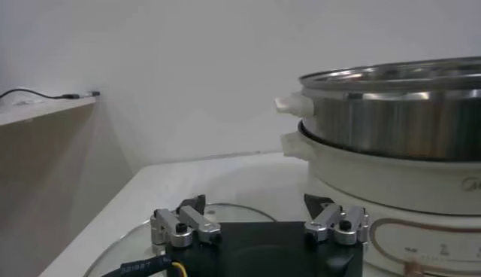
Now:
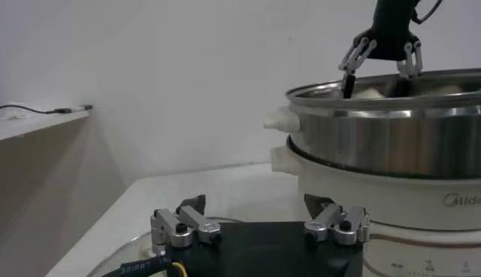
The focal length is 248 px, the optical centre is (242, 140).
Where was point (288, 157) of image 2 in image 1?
[299, 142]
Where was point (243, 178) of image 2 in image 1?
[250, 166]
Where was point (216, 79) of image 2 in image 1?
[224, 66]
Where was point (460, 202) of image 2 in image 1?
[478, 186]
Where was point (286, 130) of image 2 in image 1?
[300, 115]
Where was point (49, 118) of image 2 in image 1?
[57, 104]
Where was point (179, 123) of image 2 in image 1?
[186, 110]
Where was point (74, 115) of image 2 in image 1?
[81, 101]
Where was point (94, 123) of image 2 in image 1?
[101, 109]
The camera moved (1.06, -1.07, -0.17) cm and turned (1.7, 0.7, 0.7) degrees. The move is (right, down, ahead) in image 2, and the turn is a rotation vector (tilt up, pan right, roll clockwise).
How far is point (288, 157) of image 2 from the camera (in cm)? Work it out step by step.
Match in image 1: (299, 142)
Lens distortion: small
Without the rotation = (299, 142) rotated by (-1.7, -0.7, -0.7) degrees = (296, 149)
Parallax in x = 296 - 288 = 8 px, too small to triangulate
Depth ≈ 33.1 cm
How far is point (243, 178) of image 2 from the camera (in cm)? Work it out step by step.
Match in image 1: (250, 166)
Lens distortion: small
Without the rotation = (250, 166) rotated by (-1.7, -0.7, -0.7) degrees = (247, 173)
Parallax in y = 173 - 178 = -5 px, too small to triangulate
Depth ≈ 61.2 cm
